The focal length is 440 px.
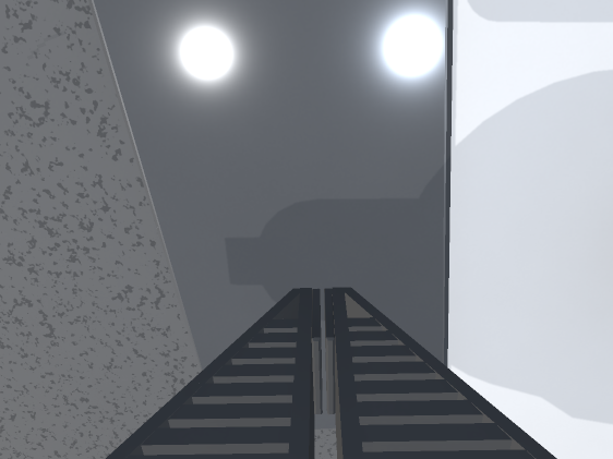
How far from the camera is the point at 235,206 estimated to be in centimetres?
11.4

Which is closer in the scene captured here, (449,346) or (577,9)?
(577,9)

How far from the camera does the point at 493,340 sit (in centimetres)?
13.8

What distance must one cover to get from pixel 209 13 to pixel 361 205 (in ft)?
0.183

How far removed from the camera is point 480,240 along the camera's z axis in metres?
0.123

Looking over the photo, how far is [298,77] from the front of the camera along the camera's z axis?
0.099m

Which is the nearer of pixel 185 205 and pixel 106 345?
pixel 185 205

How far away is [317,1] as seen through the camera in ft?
0.301

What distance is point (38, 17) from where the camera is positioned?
10.6 centimetres

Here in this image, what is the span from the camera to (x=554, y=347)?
138 millimetres

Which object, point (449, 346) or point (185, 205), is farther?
point (449, 346)

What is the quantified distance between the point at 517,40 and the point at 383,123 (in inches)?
1.42

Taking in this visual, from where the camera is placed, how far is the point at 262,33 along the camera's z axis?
95mm

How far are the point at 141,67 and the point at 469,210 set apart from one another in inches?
3.54

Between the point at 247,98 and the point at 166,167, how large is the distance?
2.7cm

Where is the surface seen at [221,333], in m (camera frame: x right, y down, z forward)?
(-0.025, 0.031, 0.133)

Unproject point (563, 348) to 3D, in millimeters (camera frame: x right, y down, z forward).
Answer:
(81, 37, 138)
